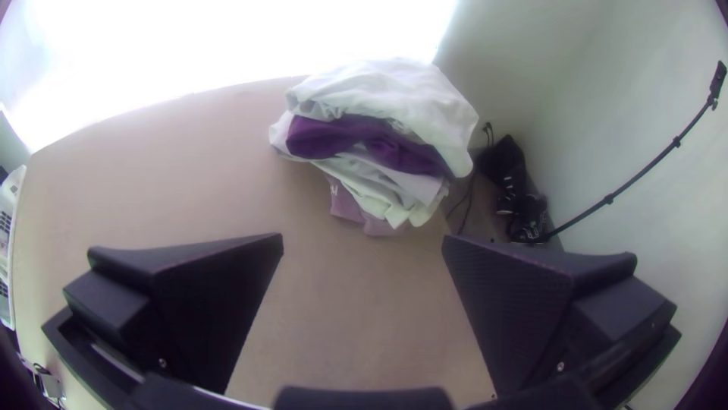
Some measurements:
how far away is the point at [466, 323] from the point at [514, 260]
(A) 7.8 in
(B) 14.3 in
B
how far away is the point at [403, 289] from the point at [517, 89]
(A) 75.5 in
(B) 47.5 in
B
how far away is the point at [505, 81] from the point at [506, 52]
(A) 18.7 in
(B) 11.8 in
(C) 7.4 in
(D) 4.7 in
C
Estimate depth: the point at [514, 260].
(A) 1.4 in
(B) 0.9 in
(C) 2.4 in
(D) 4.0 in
C
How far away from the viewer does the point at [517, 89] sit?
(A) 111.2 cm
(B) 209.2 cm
A
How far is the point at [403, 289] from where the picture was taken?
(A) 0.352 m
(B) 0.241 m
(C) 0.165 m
A
